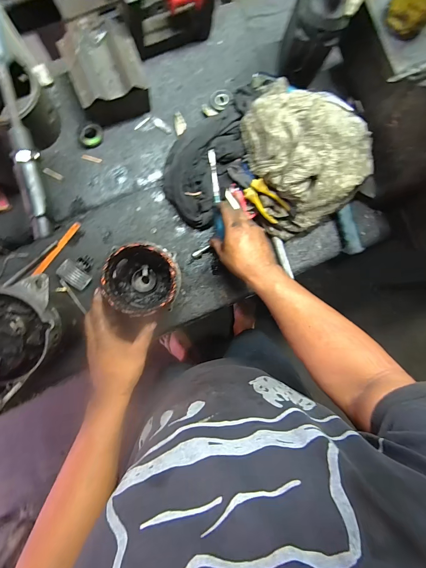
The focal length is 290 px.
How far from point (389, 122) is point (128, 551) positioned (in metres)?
0.689

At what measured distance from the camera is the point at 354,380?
366 mm

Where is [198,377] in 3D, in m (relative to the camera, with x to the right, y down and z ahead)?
(-0.022, 0.146, 0.453)

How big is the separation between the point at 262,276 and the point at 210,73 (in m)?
0.459

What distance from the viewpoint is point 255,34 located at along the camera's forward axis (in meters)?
0.616

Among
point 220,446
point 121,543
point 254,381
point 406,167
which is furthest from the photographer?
point 406,167

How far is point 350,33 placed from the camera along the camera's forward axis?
55.0 cm

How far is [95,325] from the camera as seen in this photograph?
0.459 meters

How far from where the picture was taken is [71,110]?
569 mm

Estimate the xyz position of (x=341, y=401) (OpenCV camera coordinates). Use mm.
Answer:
(171, 157, 387)

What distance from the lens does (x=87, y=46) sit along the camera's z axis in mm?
494

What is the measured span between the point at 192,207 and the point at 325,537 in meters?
0.504

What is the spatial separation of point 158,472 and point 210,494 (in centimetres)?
6.8

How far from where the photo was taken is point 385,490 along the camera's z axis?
18.8 cm

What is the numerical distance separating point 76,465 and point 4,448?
4.321 ft

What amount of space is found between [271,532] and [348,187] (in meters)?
0.538

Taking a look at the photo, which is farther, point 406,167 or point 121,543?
point 406,167

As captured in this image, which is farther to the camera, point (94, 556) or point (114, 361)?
point (114, 361)

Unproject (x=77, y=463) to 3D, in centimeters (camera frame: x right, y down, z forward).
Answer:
(-18.6, 24.7, 39.9)

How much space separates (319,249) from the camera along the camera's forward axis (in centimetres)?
63.1

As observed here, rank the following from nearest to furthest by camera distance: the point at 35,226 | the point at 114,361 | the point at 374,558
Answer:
the point at 374,558 → the point at 35,226 → the point at 114,361

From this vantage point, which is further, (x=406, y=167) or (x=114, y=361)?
(x=406, y=167)

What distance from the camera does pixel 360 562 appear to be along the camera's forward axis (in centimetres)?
15.9
